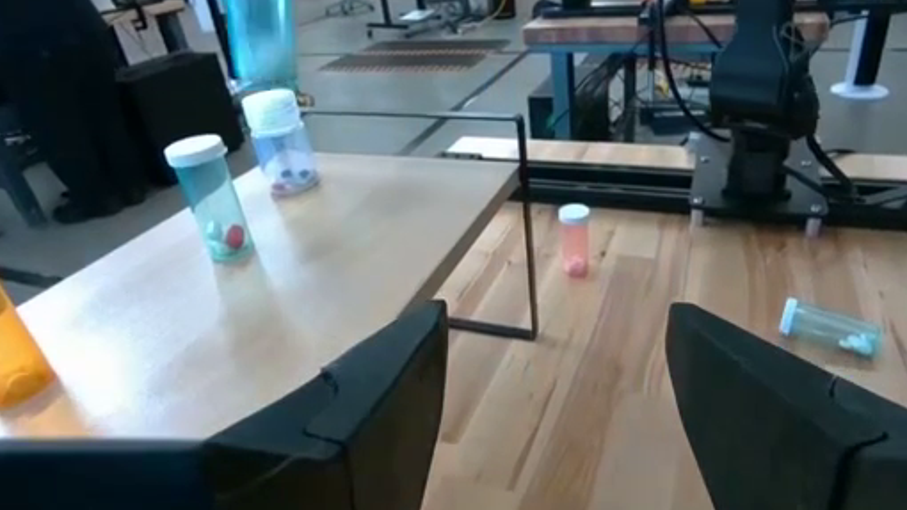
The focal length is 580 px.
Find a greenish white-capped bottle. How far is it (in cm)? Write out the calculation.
Pixel: (216, 205)
Edge pixels: (188, 137), (243, 259)
Size in the image = √((243 - 188)² + (259 - 137)²) = 134 px
Actual size ≈ 6.7 cm
Depth = focal length × actual size / size in the image = 580 × 6.7 / 134 = 29.0 cm
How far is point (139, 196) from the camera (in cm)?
256.1
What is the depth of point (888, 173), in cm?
58.2
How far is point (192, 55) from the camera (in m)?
2.870
